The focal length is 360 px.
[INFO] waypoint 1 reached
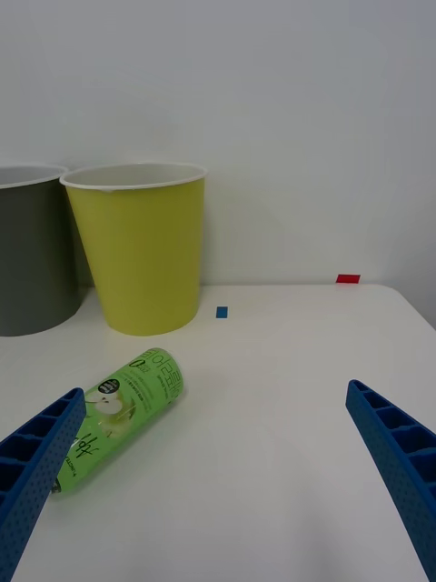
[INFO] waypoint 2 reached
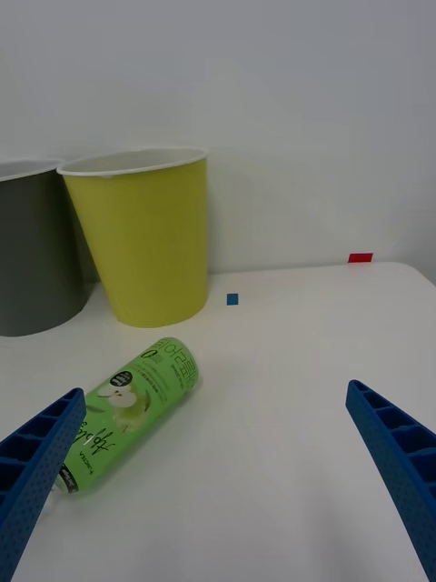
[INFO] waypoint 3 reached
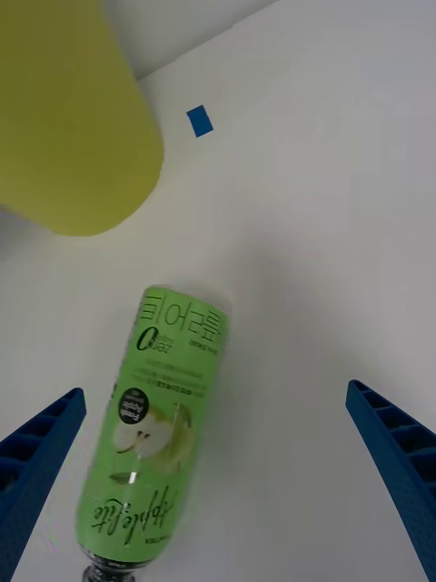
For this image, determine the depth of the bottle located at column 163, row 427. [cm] 21.4
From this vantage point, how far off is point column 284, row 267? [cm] 28.1
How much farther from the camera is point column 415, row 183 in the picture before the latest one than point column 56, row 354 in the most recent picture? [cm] 27.5
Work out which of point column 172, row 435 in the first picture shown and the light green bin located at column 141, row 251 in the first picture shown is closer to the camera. point column 172, row 435 in the first picture shown
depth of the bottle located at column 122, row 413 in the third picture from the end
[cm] 34.2
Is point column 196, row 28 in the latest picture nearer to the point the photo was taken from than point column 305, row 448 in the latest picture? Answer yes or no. No
